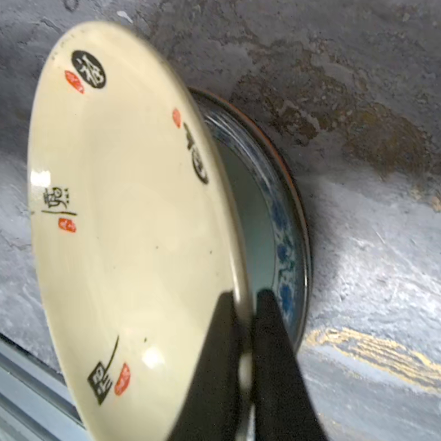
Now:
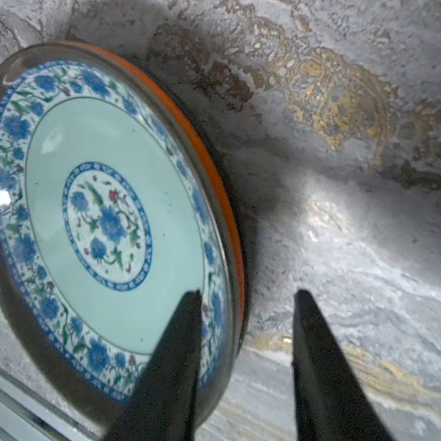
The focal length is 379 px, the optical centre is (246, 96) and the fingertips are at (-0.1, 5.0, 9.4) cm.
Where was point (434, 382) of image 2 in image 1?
out of view
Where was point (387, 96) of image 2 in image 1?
[423, 141]
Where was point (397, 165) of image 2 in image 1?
[430, 194]
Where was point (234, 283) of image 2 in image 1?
[304, 282]
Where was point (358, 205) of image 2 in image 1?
[398, 223]
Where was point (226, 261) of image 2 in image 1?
[300, 257]
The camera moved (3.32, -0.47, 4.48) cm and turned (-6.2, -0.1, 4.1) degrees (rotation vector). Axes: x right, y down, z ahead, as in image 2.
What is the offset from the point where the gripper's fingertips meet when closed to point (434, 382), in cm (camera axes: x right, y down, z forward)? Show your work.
Match in image 1: out of view, so can't triangulate
Depth by eye ≈ 12.4 cm
Right of the camera ≈ 6.2 cm
Down from the camera ≈ 8.8 cm
Offset = (right, down, depth) - fingertips = (6.2, 8.8, 12.4) - (-0.1, 5.0, 9.4) = (6.3, 3.8, 3.0) cm
Between the fingers? no
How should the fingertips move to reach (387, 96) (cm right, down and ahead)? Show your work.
Match in image 1: (423, 141)
Lens distortion: small
With the camera's turn undone = (423, 141) rotated by (6.2, 0.1, -4.1) degrees = (424, 87)
Parallax in x = 424 - 387 = 37 px
Pixels from centre = 424 - 246 = 178 px
Depth = (focal length × move right - pixels from centre × move ahead) / parallax = (379 × 3.32 - 178 × 4.48) / 37 = (1258.28 - 797.44) / 37 = 460.84 / 37 = 12.5 cm
Right of the camera = (x - centre x) × depth / focal length = (387 - 246) × 12.5 / 379 = 4.7 cm
Down from the camera = (y - centre y) × depth / focal length = (96 - 96) × 12.5 / 379 = 0.0 cm
Offset = (right, down, depth) - fingertips = (4.7, 0.0, 12.5) - (-0.1, 5.0, 9.4) = (4.8, -5.0, 3.1) cm
Between the fingers? no
